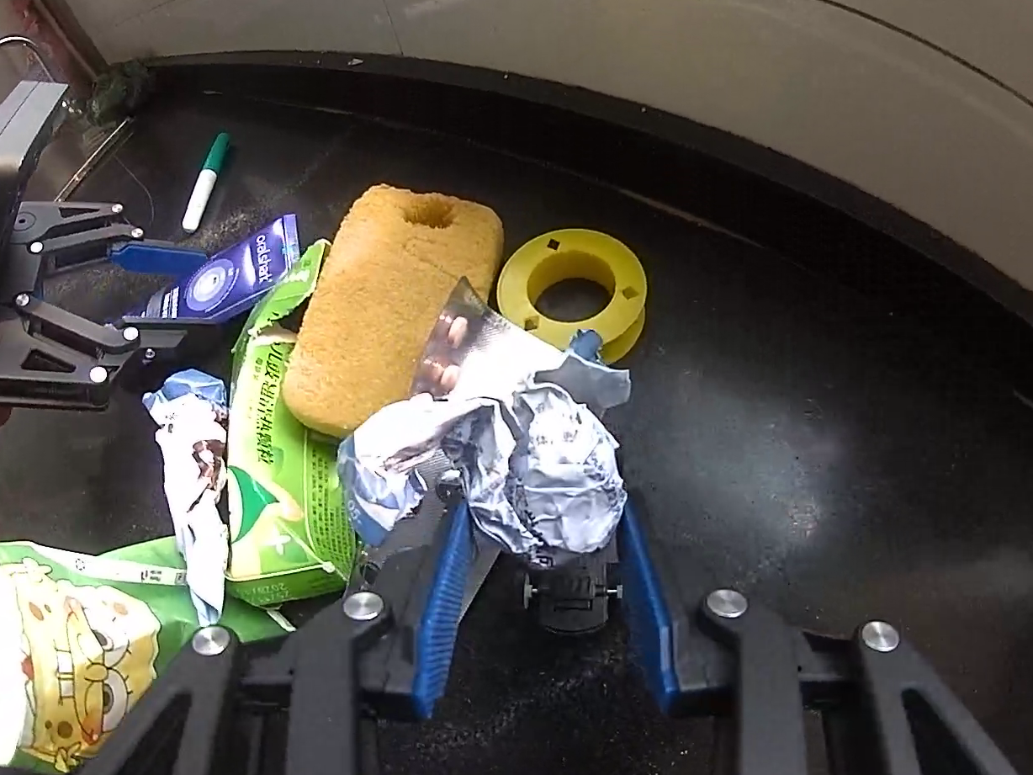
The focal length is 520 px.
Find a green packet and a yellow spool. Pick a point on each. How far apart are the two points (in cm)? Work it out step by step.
Green packet: at (292, 538), depth ≈ 14.1 cm
Yellow spool: at (564, 254), depth ≈ 20.0 cm
Difference across the image ≈ 13.1 cm
Depth difference = 20.0 − 14.1 = 5.9 cm
Total distance = √(difference across the image² + depth difference²) = √(13.1² + 5.9²) = 14.4 cm
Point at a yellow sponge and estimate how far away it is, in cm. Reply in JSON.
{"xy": [399, 254], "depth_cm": 18.2}
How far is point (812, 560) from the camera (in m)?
0.156
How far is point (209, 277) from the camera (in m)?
0.222
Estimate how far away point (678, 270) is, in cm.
21.3
